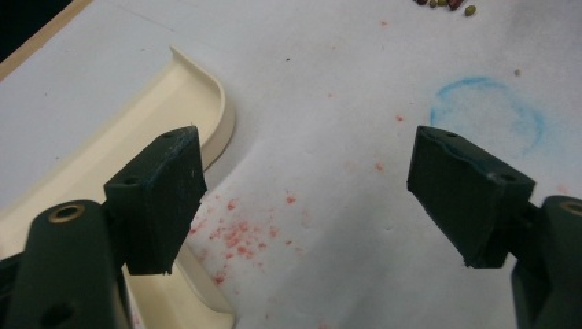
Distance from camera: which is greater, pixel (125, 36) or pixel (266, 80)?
That would be pixel (125, 36).

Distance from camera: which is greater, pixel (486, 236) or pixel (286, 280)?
That would be pixel (286, 280).

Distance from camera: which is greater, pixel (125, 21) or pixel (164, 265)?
That would be pixel (125, 21).

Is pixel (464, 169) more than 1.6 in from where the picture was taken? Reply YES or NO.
YES

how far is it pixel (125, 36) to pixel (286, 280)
10.4 in

